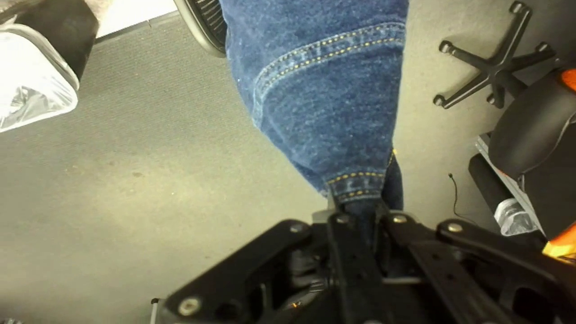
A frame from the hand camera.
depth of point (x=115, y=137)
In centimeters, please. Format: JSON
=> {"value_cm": 182.3}
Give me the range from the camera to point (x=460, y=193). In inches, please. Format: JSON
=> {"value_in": 105.2}
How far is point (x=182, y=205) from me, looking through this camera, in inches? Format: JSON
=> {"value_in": 90.9}
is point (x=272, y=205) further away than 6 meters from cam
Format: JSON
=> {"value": false}
